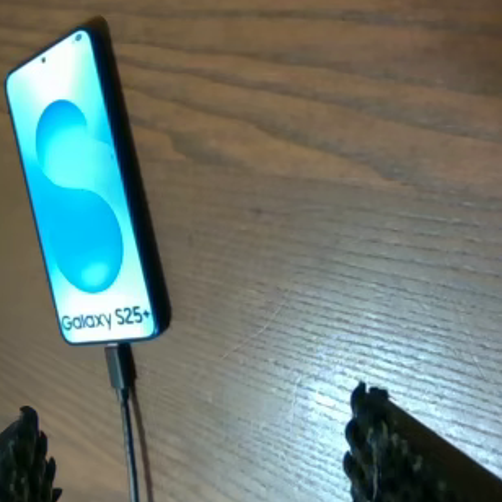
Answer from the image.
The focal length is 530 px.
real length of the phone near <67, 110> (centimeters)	15.7
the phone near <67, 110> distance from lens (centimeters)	27.1
